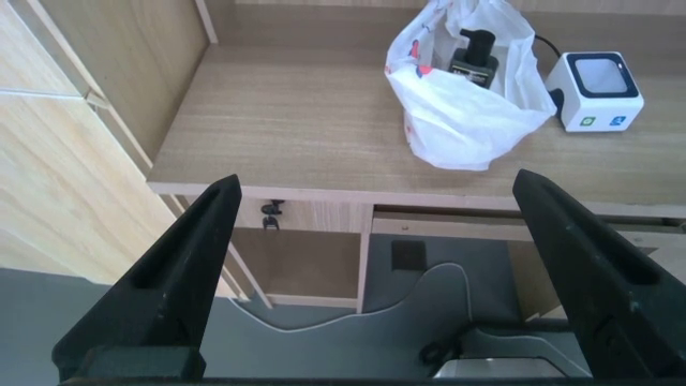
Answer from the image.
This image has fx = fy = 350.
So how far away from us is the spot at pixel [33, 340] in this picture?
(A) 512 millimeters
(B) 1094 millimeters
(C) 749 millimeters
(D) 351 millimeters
(B)
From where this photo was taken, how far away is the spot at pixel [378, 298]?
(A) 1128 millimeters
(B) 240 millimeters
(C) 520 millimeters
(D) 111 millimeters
(A)
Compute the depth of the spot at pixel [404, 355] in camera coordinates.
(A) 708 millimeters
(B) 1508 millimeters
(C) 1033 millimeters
(C)
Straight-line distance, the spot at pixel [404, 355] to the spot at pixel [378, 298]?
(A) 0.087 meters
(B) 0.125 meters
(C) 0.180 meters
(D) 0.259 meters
(C)
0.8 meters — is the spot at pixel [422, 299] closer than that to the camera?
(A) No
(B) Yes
(A)
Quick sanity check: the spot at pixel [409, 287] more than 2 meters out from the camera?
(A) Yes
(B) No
(B)
